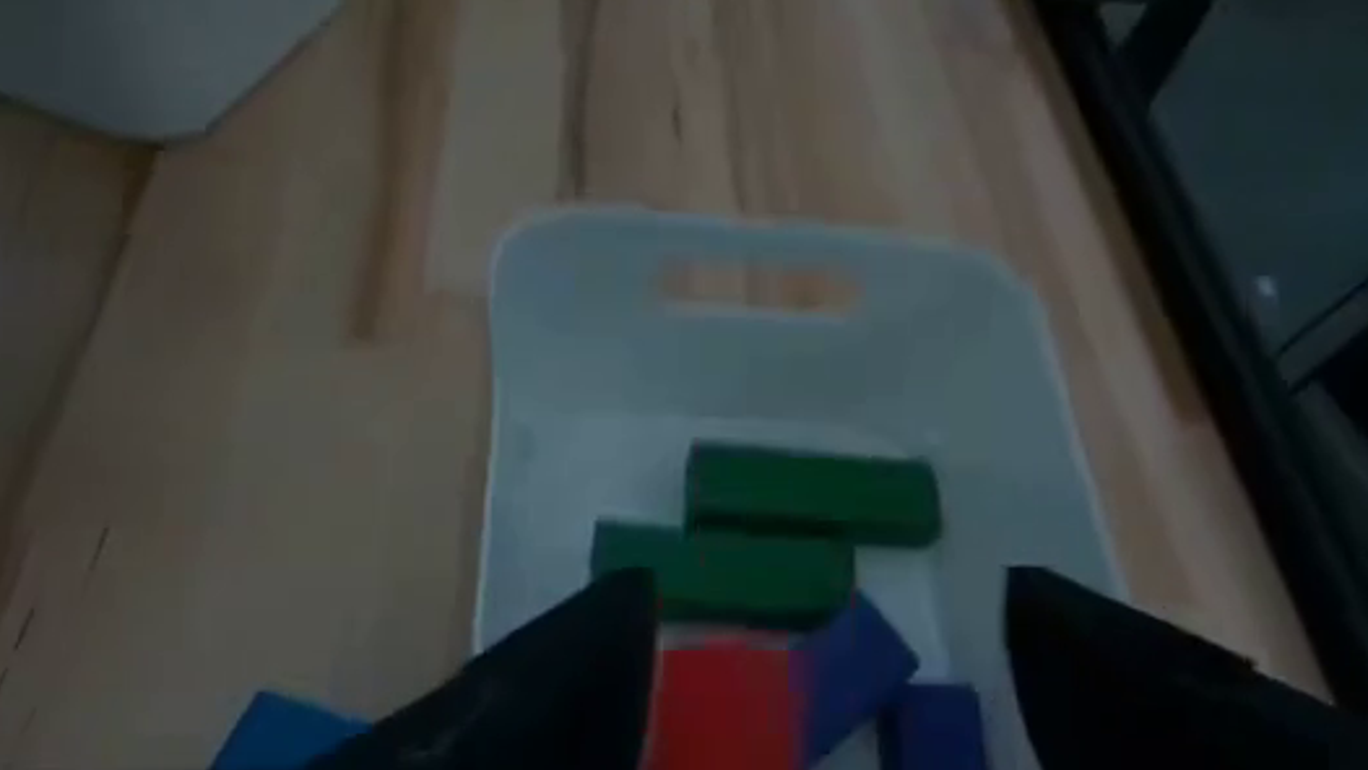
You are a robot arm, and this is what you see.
In a y-up frame laid over the photo, is the y component of the offset vector from the red bar toward the green bars negative or positive?
positive

Which is safer from a crop that removes the top part of the photo, the green bars or the red bar?
the red bar

